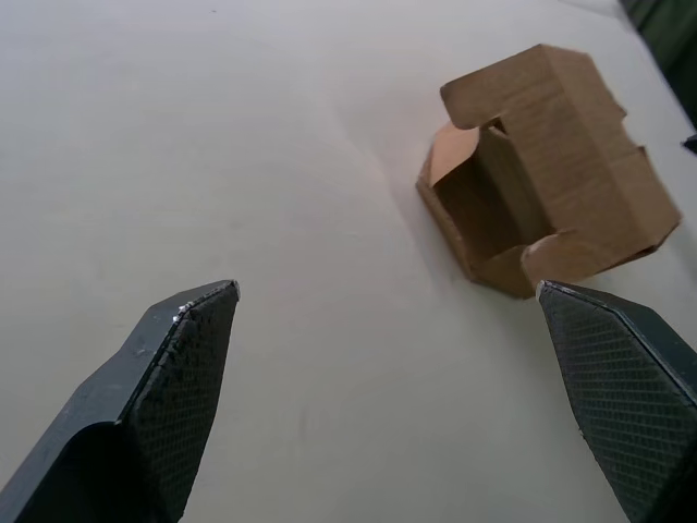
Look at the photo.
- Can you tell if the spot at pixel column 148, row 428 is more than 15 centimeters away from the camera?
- No.
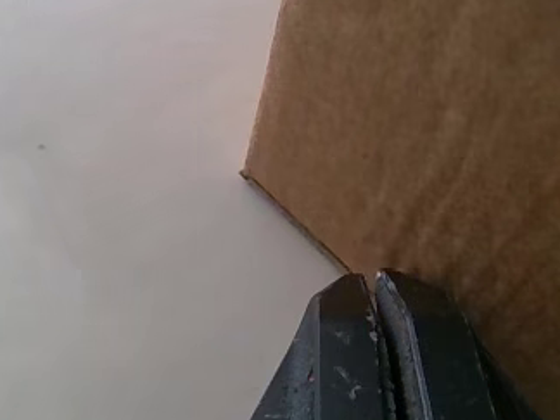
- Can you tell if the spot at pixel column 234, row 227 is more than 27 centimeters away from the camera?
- No.
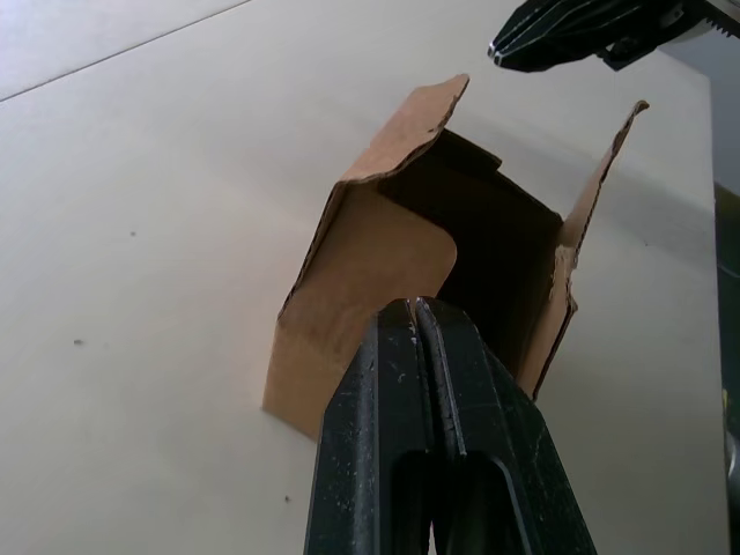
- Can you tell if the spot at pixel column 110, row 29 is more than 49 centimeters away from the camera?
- No.
